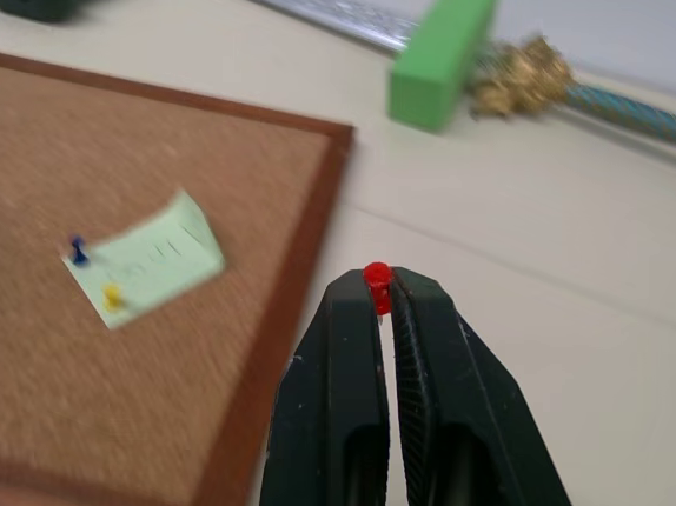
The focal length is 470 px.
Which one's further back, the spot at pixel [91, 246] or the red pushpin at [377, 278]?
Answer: The spot at pixel [91, 246].
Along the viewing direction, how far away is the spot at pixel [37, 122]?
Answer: 301 mm.
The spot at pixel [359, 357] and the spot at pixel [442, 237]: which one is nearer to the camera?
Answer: The spot at pixel [359, 357].
